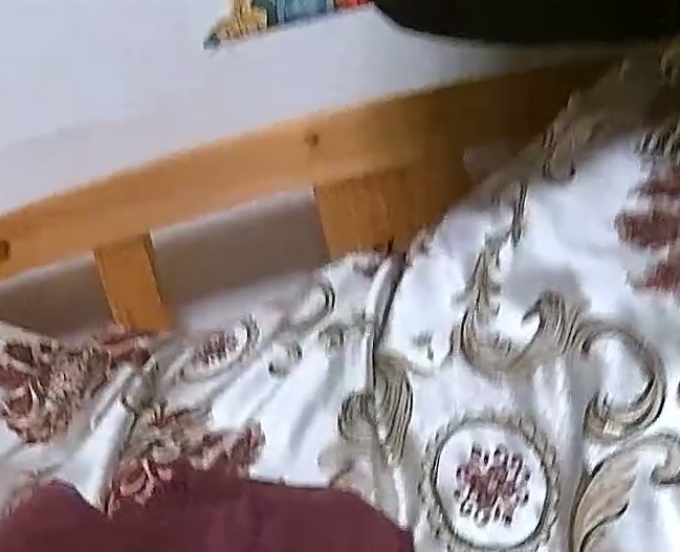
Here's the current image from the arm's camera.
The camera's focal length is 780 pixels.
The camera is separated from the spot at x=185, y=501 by 0.354 m.
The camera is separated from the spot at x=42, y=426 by 0.551 m.
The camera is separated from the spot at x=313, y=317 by 0.510 m.
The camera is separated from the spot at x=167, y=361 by 0.557 m.
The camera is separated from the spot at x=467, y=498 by 0.319 m.
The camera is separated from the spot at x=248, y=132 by 0.599 m.
